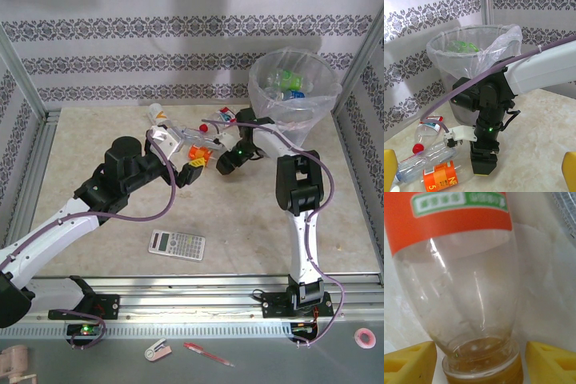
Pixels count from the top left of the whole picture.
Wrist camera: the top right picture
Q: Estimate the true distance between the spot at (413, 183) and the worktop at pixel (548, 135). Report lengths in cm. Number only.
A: 42.0
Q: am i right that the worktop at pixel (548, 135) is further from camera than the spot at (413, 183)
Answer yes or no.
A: yes
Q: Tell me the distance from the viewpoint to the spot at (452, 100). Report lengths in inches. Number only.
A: 15.2
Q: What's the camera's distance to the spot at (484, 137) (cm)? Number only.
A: 36.0
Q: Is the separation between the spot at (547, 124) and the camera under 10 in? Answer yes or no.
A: no
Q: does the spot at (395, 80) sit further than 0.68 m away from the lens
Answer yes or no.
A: no
